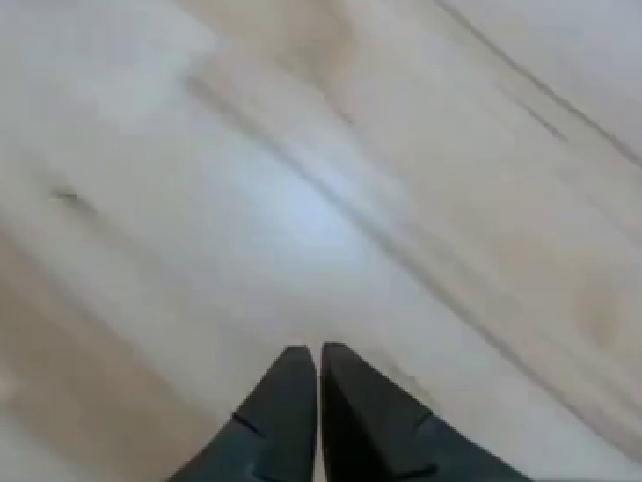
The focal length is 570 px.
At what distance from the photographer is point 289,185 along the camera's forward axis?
18.6 centimetres

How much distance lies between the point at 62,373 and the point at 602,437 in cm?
16.7

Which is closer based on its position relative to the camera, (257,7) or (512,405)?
(512,405)

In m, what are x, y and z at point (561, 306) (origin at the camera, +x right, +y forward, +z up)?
(0.072, 0.182, -0.020)

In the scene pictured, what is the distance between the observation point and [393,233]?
184mm

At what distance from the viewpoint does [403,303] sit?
0.18 metres

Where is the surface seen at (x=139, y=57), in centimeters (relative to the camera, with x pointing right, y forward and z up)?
(-6.2, 19.3, 6.3)

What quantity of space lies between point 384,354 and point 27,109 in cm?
14.5

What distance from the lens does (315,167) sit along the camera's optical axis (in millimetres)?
188

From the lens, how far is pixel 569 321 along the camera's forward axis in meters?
0.18

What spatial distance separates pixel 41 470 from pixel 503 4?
0.21 metres

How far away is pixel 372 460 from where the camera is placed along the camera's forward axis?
0.07 meters

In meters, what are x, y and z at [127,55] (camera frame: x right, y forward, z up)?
(-0.067, 0.193, 0.063)

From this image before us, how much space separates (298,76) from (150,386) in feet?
0.37

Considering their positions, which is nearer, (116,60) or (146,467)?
(146,467)

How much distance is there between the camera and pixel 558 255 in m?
0.18

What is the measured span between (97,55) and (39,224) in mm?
62

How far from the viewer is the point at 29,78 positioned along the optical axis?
0.628 ft

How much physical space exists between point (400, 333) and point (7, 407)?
0.13m

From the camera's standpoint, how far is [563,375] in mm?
178
